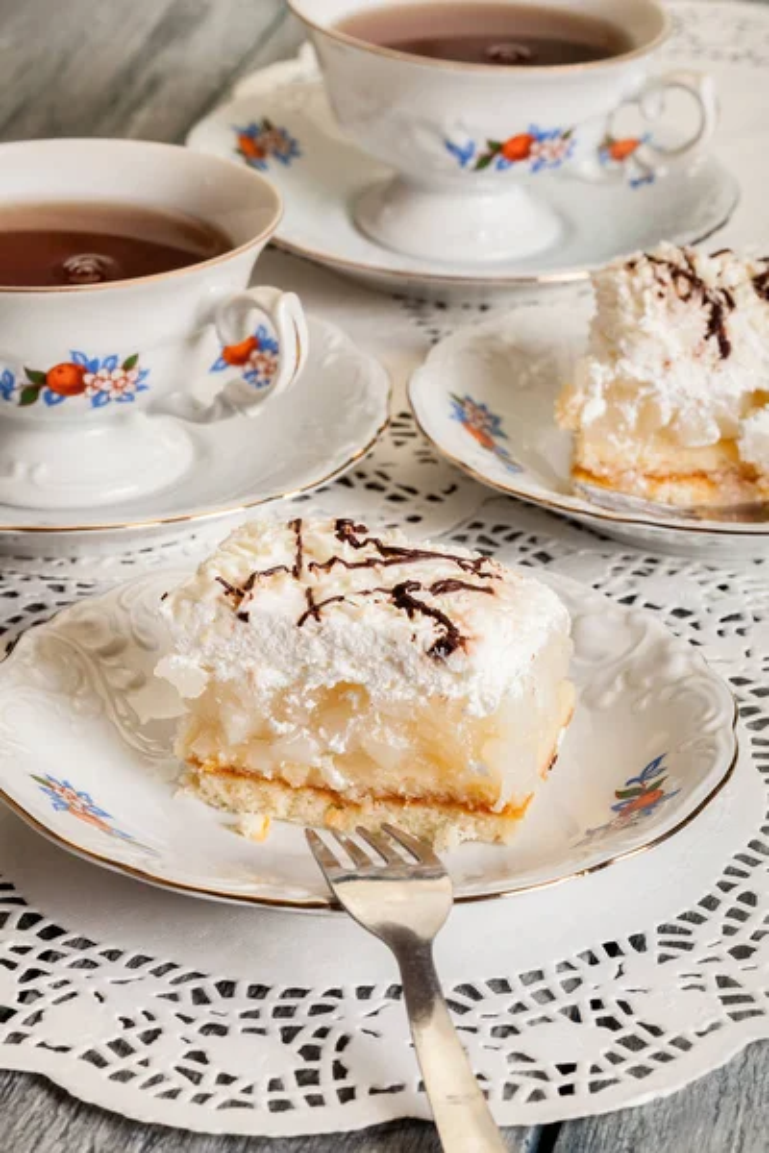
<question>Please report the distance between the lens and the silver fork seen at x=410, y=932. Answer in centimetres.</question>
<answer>Approx. 43.8 centimetres.</answer>
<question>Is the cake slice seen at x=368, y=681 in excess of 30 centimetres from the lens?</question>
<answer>Yep.</answer>
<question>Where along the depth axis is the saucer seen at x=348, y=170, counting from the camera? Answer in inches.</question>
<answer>Approx. 30.5 inches.</answer>
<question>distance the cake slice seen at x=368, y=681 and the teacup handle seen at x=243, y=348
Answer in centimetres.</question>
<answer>Approx. 14.4 centimetres.</answer>
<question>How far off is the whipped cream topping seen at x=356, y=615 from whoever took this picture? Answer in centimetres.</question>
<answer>Approx. 47.1 centimetres.</answer>
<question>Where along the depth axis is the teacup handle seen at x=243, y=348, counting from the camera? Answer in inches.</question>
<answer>Approx. 23.5 inches.</answer>
